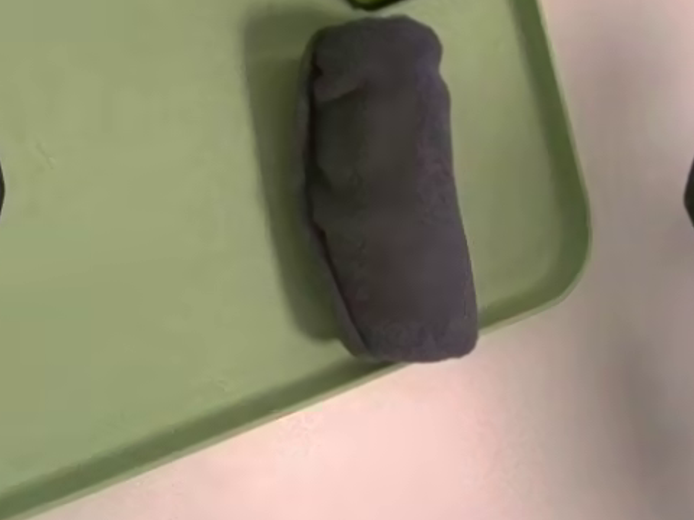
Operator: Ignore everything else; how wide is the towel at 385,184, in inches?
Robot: 2.2 in.
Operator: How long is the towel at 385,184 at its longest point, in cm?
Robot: 12.3 cm.
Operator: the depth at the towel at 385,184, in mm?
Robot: 322 mm.
